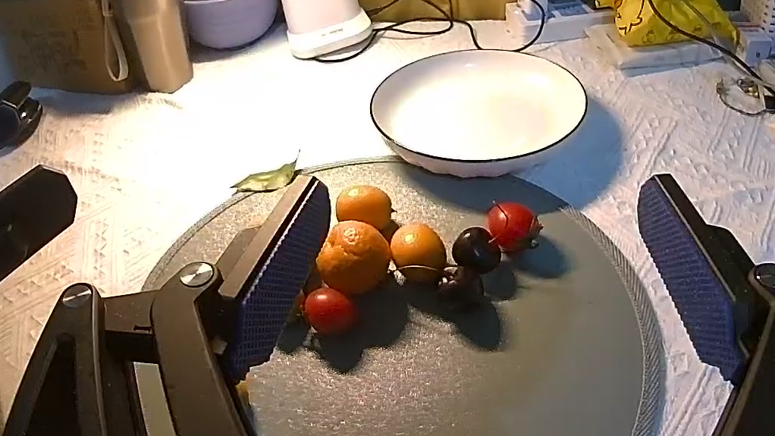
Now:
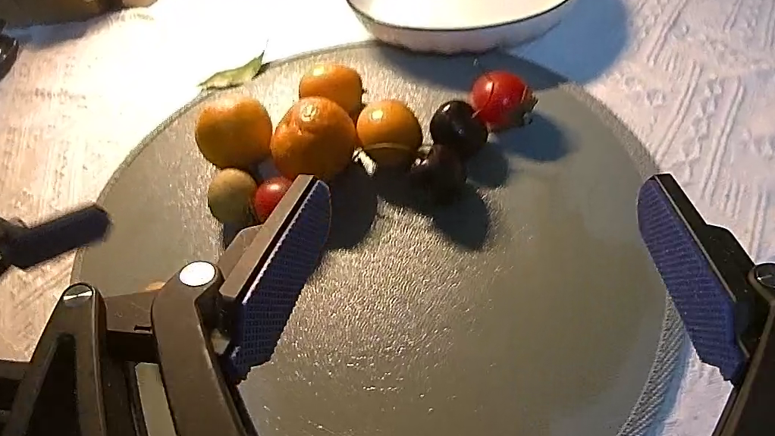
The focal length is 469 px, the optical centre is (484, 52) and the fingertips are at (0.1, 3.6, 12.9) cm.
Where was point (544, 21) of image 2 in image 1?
[549, 151]
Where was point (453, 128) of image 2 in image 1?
[473, 252]
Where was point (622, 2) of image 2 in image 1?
[618, 126]
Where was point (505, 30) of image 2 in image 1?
[516, 161]
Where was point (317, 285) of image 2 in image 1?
[359, 376]
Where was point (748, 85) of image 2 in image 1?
[724, 206]
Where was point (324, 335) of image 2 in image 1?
[368, 416]
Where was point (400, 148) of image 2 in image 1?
[429, 269]
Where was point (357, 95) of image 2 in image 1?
[387, 216]
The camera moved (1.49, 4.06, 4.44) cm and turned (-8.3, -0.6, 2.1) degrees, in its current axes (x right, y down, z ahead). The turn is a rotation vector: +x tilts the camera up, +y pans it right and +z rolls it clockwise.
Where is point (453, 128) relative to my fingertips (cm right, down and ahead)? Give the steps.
In image 1: (473, 252)
Lens distortion: too large to triangulate
Depth by eye ≈ 22.0 cm
Right of the camera = (x - centre x) · depth / focal length = (453 - 484) · 22.0 / 469 = -1.5 cm
Down from the camera = (y - centre y) · depth / focal length = (128 - 52) · 22.0 / 469 = 3.6 cm
From the fingertips = (right, down, depth) - fingertips = (-1.5, 3.6, 22.0) - (0.1, 3.6, 12.9) = (-1.6, 0.0, 9.1) cm
Between the fingers? no
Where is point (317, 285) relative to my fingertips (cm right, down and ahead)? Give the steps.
In image 1: (359, 376)
Lens distortion: large, but it mostly cancels out here
Without the rotation = (359, 376) rotated by (8.3, 0.6, -2.1) degrees = (384, 287)
Shift in x = 384 - 317 = 67 px
Pixels from centre = 384 - 484 = -100 px
Depth = (focal length · move right - pixels from centre · move ahead) / shift = (469 · 1.49 - (-100) · 4.44) / 67 = (698.81 - (-444)) / 67 = 1142.81 / 67 = 17.1 cm
Right of the camera ≈ -7.0 cm
Down from the camera ≈ 9.9 cm
From the fingertips = (right, down, depth) - fingertips = (-7.0, 9.9, 17.1) - (0.1, 3.6, 12.9) = (-7.1, 6.3, 4.2) cm
Between the fingers? no
